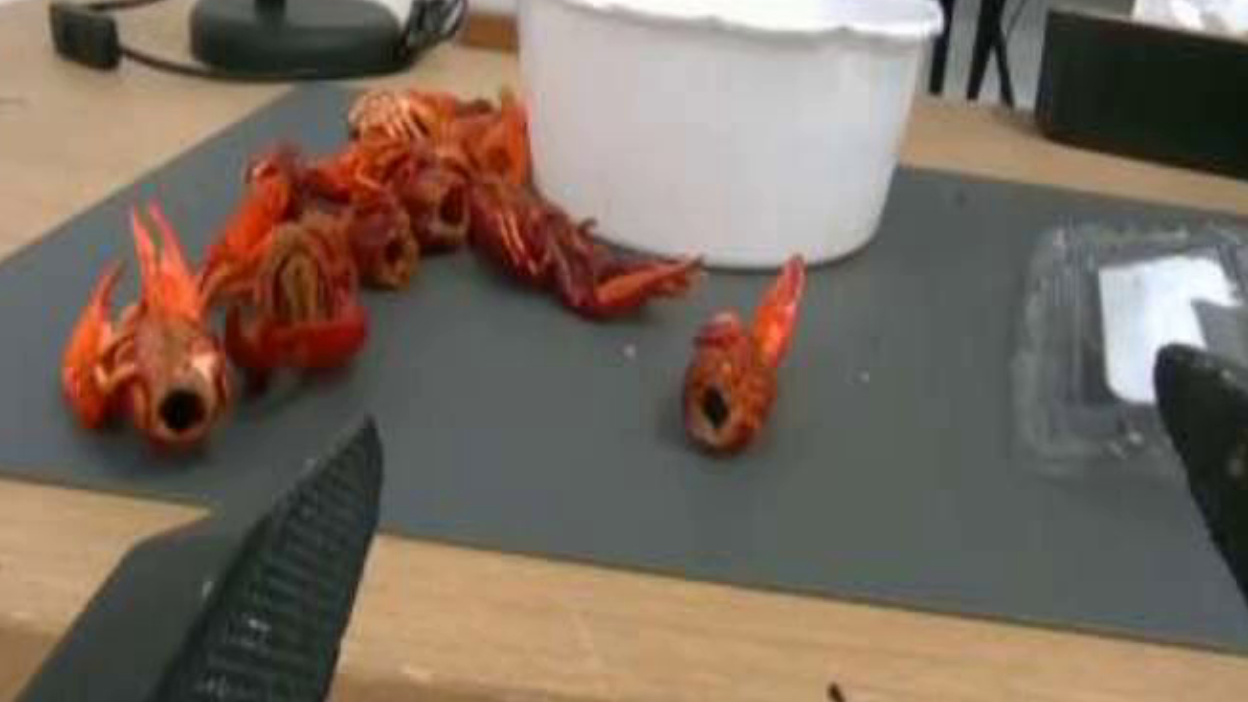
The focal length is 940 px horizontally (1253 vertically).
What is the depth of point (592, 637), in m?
0.234
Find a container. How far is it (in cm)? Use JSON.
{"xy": [720, 94], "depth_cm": 39.4}
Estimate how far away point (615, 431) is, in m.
0.311
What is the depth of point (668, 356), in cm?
35.8
